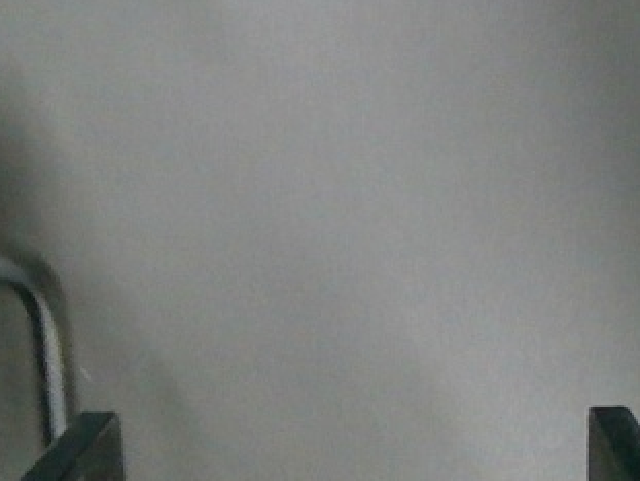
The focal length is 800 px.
**Question:** Judging from the image, how far is pixel column 134, row 155 from pixel column 93, row 21 in cm?
**Answer:** Roughly 5.8cm.

**Question:** Tell me the distance between pixel column 93, row 46 and pixel column 357, row 366. I need it in cm.
**Answer:** Close to 18.0cm.

**Question:** How far is pixel column 466, row 114 from where the picture was taken in cm?
**Answer:** It's about 34.4cm away.

**Question:** How far away does pixel column 143, row 19 sit from the point where this was shot in cm?
**Answer:** 33.3cm, roughly.

**Question:** Quick check: how far is pixel column 466, row 114 from pixel column 40, row 40 in cm?
**Answer:** I'd say 18.1cm.

**Question:** How far is pixel column 134, row 155 from where the picture was taken in cm?
**Answer:** Somewhere near 34.6cm.

